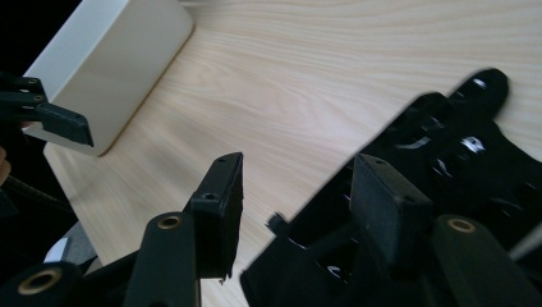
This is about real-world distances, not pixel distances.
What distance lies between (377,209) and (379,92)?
0.16m

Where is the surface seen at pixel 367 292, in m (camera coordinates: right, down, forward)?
(0.055, 0.077, 0.155)

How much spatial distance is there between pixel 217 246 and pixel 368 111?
7.12 inches

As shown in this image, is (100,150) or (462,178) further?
(100,150)

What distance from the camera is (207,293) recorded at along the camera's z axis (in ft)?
0.74

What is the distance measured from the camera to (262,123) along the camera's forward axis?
27.2cm

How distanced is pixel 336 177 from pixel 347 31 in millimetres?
151

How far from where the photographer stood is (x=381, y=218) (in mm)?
80

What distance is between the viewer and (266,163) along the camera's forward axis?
9.83 inches

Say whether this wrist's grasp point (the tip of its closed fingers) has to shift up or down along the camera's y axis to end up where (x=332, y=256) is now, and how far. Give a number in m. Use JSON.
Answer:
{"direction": "down", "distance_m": 0.057}

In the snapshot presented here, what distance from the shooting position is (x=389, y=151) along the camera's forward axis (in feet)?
0.60

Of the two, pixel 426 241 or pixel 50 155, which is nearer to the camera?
pixel 426 241

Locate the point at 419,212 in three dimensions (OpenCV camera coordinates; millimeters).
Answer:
(38, 15, 69)

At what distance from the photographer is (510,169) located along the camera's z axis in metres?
0.15

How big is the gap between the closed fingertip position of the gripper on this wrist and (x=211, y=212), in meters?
0.05

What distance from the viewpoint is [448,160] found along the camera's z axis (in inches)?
6.41

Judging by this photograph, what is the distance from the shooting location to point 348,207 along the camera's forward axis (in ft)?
0.61

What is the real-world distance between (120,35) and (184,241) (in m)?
0.37

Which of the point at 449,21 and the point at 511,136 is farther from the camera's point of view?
the point at 449,21

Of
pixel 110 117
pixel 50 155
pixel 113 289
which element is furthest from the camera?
pixel 50 155

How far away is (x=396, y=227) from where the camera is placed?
0.07 metres

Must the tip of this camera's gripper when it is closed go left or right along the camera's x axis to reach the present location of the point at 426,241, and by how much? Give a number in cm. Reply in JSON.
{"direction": "right", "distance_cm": 2.9}

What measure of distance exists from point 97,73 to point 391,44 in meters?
0.34

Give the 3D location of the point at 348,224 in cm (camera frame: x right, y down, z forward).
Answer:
(5.2, 4.6, 18.2)

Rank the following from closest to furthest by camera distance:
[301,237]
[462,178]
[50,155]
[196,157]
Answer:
[462,178], [301,237], [196,157], [50,155]

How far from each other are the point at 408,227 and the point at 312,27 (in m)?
0.27

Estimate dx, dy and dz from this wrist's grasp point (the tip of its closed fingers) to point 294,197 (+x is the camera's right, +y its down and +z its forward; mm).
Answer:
(11, 26, 108)
